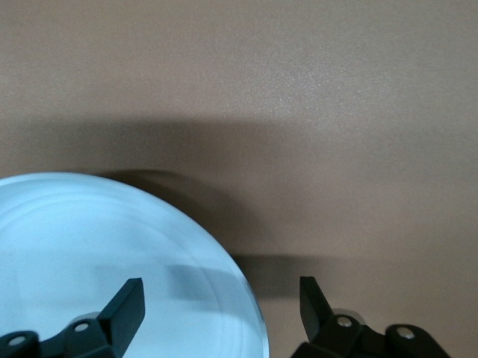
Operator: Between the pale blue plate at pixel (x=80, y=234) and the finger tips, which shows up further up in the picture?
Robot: The pale blue plate at pixel (x=80, y=234)
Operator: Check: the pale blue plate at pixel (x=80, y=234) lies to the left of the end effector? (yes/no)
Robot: Yes
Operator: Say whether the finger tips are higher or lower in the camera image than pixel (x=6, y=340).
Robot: Higher
